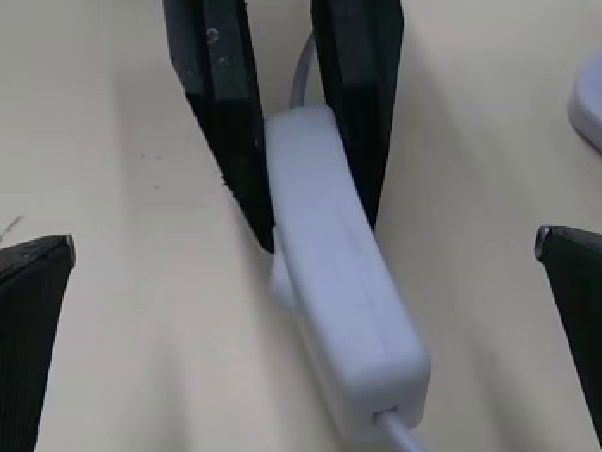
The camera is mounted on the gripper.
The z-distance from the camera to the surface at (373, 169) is 5.0 inches.
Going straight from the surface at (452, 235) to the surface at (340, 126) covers 3.2 inches.
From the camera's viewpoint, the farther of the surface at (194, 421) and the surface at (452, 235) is the surface at (452, 235).
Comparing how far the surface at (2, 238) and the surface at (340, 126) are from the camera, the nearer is the surface at (340, 126).
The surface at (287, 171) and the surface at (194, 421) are 3.1 inches apart.
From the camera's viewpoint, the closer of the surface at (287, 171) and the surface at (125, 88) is the surface at (287, 171).
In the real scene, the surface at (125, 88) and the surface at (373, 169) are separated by 4.6 inches, point to point.
